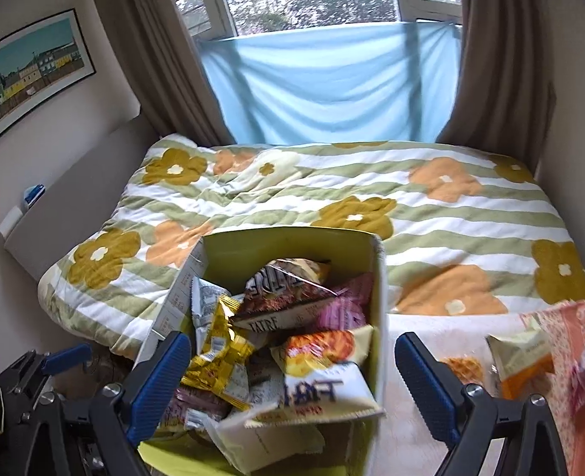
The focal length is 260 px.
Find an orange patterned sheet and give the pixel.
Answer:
[579,420]

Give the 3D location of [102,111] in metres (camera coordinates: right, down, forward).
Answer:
(-0.978, -0.695, 0.982)

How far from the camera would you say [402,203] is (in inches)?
30.49

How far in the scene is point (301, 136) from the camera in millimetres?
1372

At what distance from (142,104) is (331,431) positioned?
1569 mm

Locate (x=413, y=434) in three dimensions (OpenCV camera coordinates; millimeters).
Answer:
(148, 231, 223)

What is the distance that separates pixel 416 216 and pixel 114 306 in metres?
0.948

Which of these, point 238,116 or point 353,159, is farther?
point 238,116

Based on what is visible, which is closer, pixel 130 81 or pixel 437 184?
pixel 437 184

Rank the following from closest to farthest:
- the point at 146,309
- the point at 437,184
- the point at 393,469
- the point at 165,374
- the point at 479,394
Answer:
1. the point at 479,394
2. the point at 165,374
3. the point at 393,469
4. the point at 146,309
5. the point at 437,184

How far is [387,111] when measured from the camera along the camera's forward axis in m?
1.187

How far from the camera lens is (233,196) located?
99.2cm

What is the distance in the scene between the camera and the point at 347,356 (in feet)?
0.657

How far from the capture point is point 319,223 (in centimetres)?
78.3

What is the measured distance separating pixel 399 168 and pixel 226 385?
0.912m

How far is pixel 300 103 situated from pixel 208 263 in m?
1.172

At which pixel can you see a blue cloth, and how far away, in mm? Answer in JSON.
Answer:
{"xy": [328, 83], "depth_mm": 1153}

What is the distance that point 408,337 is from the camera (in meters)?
0.100

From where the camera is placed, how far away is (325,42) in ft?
3.306
